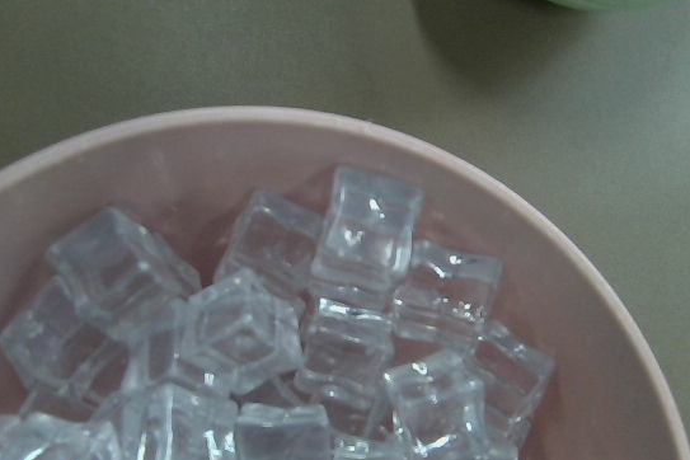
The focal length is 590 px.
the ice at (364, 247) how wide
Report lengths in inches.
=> Around 0.9 inches across.
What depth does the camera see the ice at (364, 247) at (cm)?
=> It's roughly 15.2 centimeters from the lens.
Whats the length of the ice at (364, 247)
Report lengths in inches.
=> close to 1.4 inches
